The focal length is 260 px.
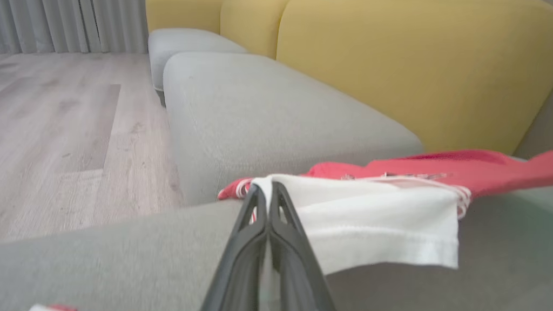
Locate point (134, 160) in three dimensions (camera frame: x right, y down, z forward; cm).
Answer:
(-57.5, 2.1, 104.2)

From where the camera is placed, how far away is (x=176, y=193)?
0.89 m

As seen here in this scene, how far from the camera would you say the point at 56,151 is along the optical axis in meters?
1.03

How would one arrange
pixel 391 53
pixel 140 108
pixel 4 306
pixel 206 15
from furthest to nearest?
pixel 206 15 → pixel 140 108 → pixel 391 53 → pixel 4 306

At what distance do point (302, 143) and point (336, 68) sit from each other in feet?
1.98

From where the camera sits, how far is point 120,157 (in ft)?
3.42

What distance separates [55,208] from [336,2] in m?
1.22

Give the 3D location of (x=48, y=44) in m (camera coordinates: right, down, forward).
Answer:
(-2.351, -1.152, 2.605)

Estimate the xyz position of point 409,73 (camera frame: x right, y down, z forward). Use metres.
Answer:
(0.366, -0.225, 0.748)

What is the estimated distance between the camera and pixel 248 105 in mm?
652

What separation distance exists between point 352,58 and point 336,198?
0.92 meters

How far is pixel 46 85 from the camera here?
5.647ft

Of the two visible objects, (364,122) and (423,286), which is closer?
(423,286)

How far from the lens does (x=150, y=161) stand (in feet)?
3.44

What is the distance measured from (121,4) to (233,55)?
2.31 metres

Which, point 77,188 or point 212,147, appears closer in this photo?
point 212,147

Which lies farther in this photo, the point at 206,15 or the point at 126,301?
the point at 206,15

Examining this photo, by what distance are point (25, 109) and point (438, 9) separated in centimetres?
189.8

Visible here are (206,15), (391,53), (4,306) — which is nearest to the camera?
(4,306)

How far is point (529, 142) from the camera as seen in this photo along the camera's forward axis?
755mm

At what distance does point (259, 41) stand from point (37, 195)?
1.34 meters

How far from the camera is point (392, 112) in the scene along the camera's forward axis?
31.56 inches

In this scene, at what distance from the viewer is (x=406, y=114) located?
2.493 ft
